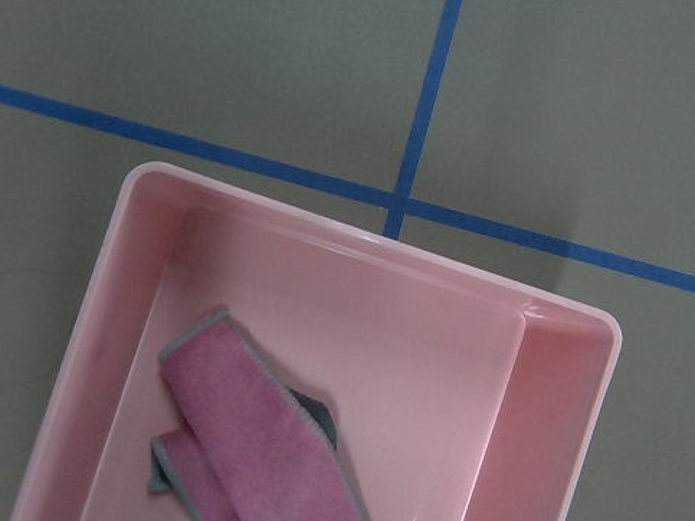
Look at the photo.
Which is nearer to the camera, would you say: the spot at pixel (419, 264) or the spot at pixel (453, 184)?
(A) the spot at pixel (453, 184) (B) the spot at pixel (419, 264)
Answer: B
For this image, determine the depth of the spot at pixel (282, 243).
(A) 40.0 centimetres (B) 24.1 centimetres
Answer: A
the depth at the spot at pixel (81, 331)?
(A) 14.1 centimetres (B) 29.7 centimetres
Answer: B
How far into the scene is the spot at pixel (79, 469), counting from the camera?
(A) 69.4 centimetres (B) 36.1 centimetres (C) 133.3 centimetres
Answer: B
